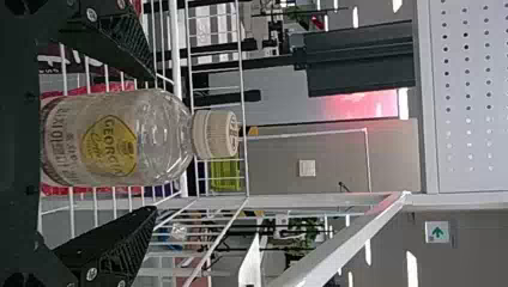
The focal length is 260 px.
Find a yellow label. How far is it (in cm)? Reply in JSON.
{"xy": [110, 146], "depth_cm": 14.3}
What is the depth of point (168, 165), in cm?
15.6
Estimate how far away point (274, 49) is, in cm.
846.0
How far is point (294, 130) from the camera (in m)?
2.068
